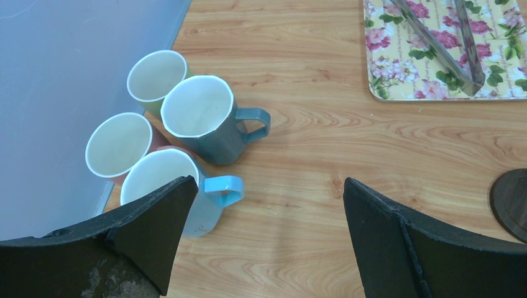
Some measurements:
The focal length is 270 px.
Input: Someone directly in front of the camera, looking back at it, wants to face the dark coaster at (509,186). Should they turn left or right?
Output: left
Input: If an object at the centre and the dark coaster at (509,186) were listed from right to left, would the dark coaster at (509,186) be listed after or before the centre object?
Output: before
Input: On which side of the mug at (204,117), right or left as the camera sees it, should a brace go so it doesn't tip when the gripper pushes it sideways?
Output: left
